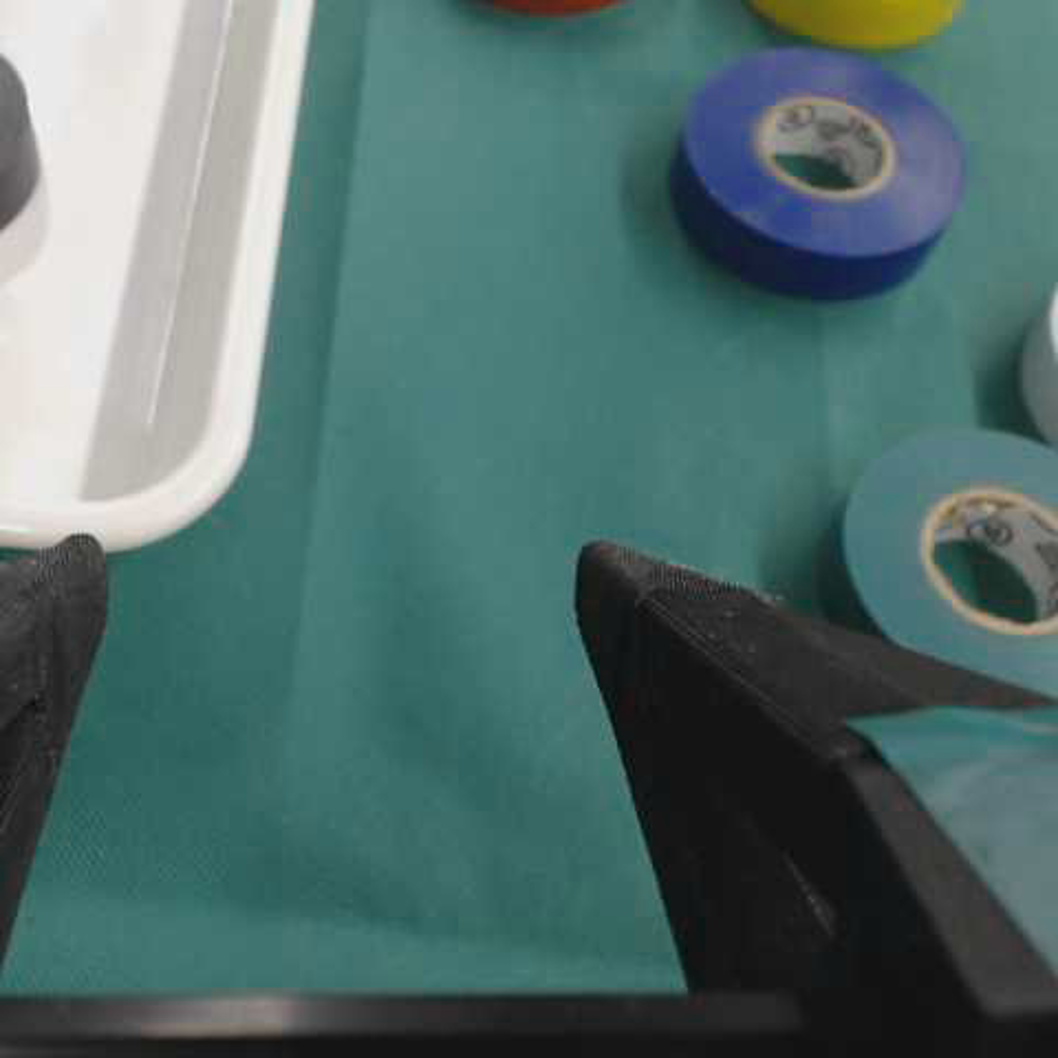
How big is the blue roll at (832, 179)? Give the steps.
Actual size ≈ 7.1 cm
Edge pixels: (683, 129), (948, 218)
Apparent size = √((948 - 683)² + (218 - 129)²) = 280 px
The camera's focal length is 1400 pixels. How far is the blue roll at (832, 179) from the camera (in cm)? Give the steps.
Depth = focal length × actual size / apparent size = 1400 × 7.1 / 280 = 35.5 cm
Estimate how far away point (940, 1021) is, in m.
0.085
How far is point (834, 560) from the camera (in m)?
0.314
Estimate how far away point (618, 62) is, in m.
0.409
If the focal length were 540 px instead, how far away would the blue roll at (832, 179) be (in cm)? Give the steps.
Depth = focal length × actual size / apparent size = 540 × 7.1 / 280 = 13.7 cm
